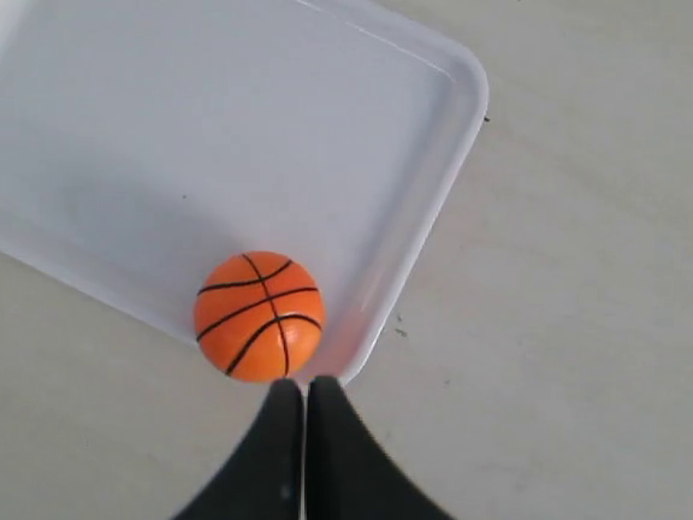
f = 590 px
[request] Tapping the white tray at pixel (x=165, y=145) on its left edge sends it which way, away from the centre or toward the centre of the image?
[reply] toward the centre
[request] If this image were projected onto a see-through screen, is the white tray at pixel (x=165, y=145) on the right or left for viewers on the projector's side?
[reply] left
